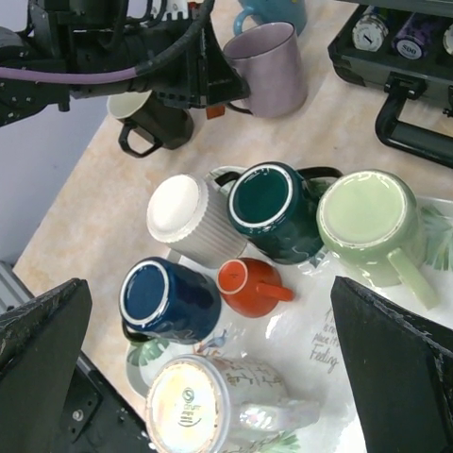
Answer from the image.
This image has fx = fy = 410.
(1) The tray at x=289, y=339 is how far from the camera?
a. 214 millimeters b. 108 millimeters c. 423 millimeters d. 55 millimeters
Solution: c. 423 millimeters
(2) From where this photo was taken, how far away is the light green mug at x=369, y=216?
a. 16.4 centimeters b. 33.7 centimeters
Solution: b. 33.7 centimeters
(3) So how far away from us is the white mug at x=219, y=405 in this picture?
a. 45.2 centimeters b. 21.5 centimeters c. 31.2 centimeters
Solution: c. 31.2 centimeters
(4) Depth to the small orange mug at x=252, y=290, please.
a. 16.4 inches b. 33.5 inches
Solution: a. 16.4 inches
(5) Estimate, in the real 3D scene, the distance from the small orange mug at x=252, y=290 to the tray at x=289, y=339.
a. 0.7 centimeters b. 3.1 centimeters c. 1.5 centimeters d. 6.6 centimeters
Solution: d. 6.6 centimeters
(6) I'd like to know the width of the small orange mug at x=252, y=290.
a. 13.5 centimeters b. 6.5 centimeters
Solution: b. 6.5 centimeters
